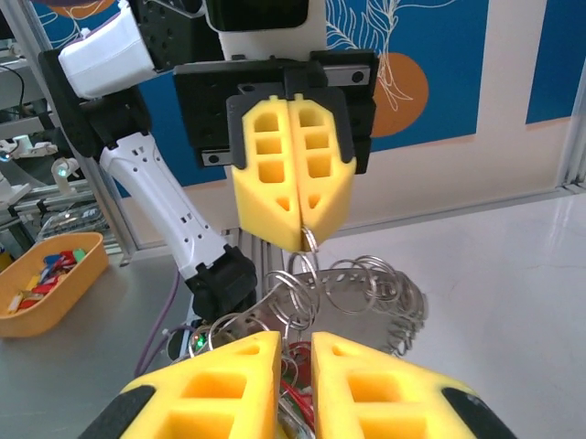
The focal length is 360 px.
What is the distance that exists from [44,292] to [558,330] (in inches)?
34.30

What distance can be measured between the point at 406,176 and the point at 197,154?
0.676m

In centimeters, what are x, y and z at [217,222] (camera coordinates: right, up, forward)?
(-16.7, -0.7, 81.9)

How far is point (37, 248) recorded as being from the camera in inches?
30.02

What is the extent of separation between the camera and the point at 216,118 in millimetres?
181

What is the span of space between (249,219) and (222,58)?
0.562ft

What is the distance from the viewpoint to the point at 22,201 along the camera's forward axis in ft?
3.714

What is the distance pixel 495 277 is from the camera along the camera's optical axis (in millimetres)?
574

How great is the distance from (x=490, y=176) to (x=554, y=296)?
0.373m

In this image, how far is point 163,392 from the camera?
62mm

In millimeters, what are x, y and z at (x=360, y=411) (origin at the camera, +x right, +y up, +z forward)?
(11, -31, 58)

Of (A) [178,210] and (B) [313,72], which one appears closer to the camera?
(B) [313,72]

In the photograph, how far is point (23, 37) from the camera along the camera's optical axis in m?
0.581

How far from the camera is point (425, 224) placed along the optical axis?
730 millimetres

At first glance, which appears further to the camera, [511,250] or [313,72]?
[511,250]

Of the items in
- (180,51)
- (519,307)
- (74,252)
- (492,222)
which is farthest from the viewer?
(74,252)

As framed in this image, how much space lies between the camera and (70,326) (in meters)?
0.632

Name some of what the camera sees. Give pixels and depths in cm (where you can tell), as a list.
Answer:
- red key [299,399]
- rings [366,297]
- orange bin [46,274]: 74.3 cm
